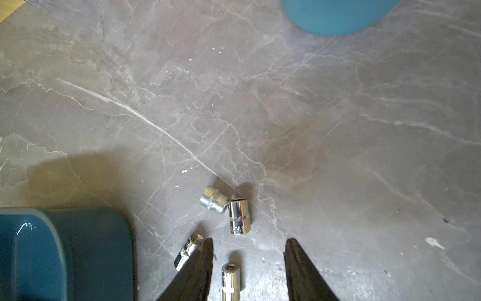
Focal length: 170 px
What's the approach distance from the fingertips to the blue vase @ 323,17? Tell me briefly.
Something like 0.092 m.
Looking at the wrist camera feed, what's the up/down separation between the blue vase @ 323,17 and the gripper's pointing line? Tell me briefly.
Roughly 0.115 m up.
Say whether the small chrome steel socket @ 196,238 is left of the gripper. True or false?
True
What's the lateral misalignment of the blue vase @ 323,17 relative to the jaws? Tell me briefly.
Something like 0.058 m right.
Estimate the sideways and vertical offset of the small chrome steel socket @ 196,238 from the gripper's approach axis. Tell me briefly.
It's 0.045 m left and 0.053 m down.
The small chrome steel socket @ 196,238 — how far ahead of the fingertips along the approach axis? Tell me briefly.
0.046 m.
